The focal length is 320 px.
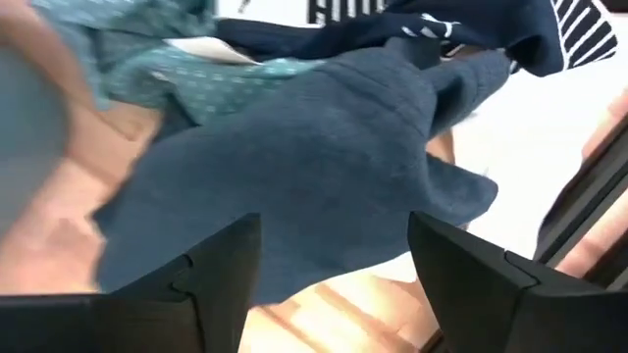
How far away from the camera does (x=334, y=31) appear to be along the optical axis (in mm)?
185

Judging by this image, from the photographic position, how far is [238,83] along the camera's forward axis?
0.175m

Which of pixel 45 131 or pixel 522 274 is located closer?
pixel 522 274

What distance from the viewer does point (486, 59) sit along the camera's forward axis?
164 mm

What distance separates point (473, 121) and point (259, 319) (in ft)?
0.736

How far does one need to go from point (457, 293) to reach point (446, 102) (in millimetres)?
115

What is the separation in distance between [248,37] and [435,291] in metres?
0.171

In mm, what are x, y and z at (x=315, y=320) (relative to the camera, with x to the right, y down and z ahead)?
(3, 118, 262)

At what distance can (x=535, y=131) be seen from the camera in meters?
0.213

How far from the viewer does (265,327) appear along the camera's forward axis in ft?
0.870

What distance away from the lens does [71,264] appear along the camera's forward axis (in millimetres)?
273

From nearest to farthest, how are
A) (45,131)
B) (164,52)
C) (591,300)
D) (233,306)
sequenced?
(591,300), (233,306), (164,52), (45,131)

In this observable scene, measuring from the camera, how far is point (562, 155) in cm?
21.4

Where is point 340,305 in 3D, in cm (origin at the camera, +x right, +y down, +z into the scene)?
(2.4, 10.4, 25.8)

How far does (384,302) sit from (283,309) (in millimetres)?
83

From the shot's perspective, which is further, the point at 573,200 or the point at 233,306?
the point at 573,200

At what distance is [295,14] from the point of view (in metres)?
0.194
